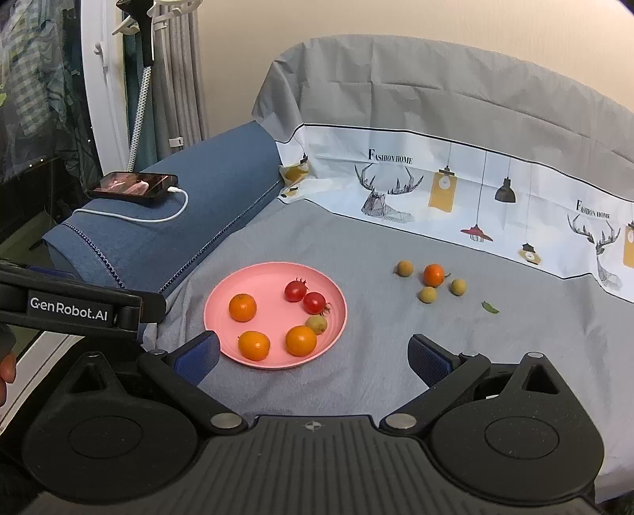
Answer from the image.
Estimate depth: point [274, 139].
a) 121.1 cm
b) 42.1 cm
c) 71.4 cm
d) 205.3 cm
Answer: c
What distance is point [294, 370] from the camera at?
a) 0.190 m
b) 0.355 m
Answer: b
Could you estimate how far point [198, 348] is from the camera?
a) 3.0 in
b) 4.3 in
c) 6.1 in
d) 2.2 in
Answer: b
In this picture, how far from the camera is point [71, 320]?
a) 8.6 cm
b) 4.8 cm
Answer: a
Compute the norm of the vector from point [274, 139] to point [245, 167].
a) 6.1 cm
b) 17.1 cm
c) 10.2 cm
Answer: b
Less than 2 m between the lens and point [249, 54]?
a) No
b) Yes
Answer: b
